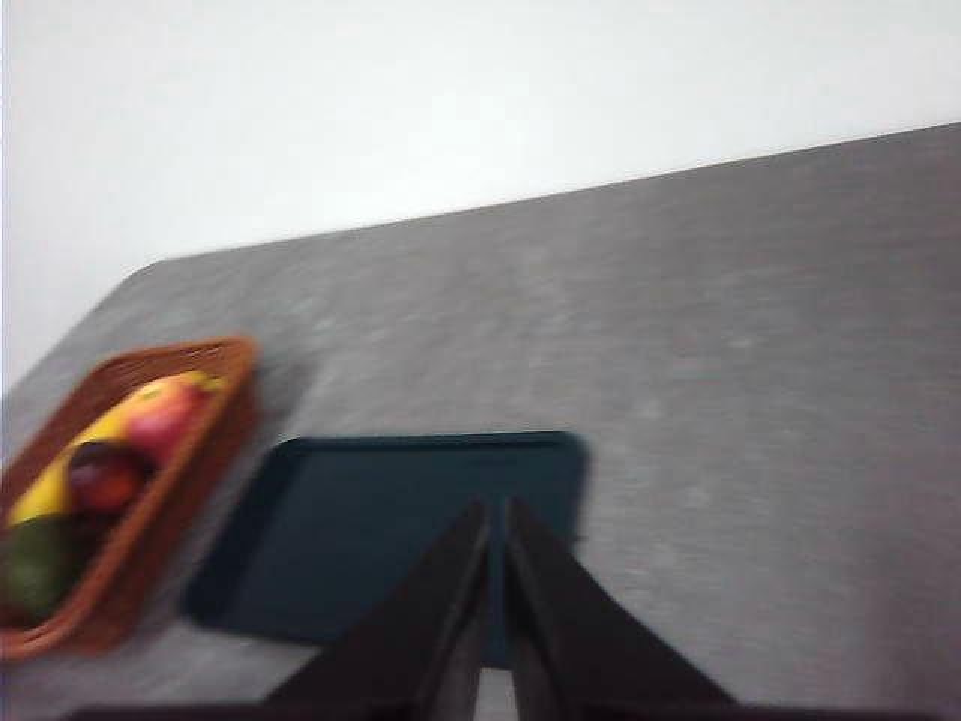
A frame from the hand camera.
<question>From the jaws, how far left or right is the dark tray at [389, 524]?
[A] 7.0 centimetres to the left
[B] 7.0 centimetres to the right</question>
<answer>A</answer>
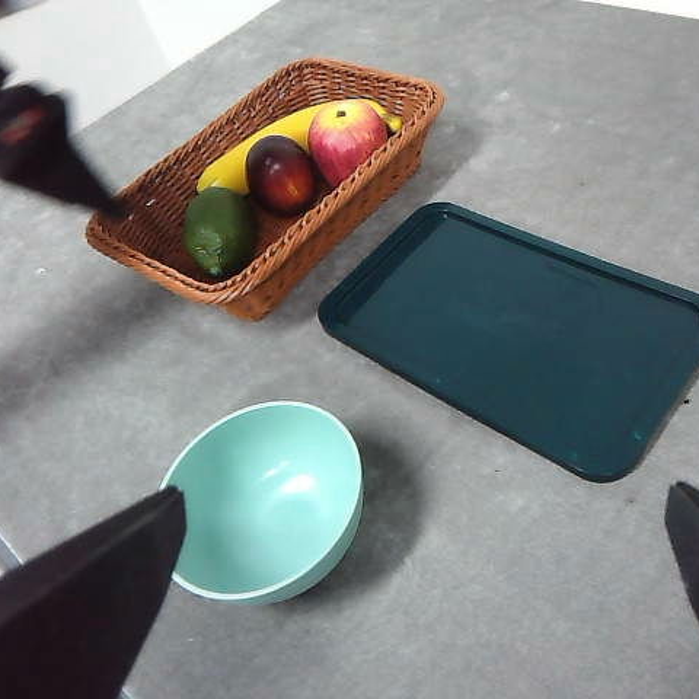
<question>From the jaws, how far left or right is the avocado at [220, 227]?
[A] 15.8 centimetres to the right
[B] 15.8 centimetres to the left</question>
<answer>B</answer>
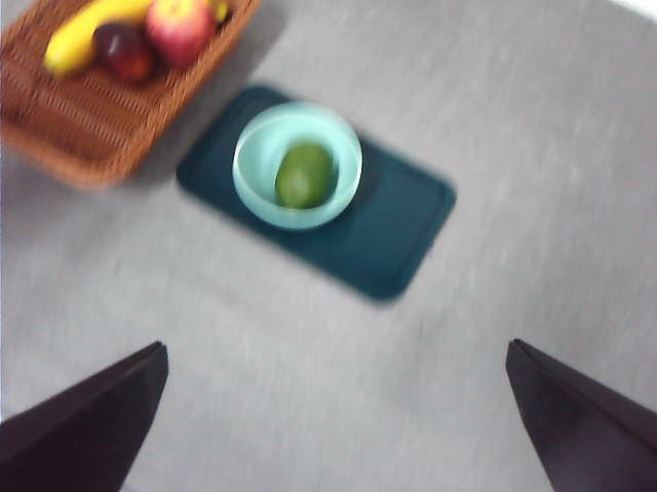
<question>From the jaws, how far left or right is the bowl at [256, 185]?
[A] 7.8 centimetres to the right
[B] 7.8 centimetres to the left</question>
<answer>B</answer>
